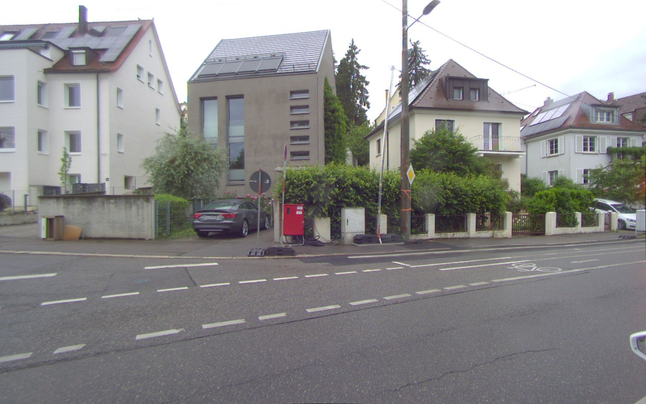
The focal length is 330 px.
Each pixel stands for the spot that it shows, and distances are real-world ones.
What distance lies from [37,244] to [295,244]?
7306 millimetres

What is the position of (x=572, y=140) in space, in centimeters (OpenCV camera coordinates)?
(2328, -583, 3124)

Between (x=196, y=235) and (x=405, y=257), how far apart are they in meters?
7.77

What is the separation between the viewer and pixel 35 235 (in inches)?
460

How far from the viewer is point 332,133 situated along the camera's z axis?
69.6ft

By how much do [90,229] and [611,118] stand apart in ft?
140

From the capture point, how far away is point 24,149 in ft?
67.3

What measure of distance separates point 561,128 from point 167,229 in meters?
35.1

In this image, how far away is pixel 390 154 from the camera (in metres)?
27.7

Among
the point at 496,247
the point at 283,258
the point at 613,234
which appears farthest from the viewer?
the point at 613,234

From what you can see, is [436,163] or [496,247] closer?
[496,247]

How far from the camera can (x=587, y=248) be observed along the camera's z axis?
11382 mm

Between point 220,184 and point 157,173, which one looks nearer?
point 157,173

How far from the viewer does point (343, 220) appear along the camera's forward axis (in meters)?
11.3

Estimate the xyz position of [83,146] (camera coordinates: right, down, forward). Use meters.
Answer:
(-15.99, -3.69, 21.89)

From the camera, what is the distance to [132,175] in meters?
24.4

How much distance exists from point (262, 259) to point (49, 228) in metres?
8.76

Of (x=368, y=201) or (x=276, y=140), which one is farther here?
(x=276, y=140)

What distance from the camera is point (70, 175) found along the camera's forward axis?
19893mm

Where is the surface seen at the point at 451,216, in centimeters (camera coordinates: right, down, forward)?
(560, 52, 1473)

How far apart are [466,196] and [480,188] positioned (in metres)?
1.08

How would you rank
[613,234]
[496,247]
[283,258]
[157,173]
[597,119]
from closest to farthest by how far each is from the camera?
[283,258] < [496,247] < [157,173] < [613,234] < [597,119]

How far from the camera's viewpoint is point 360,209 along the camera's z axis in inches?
457
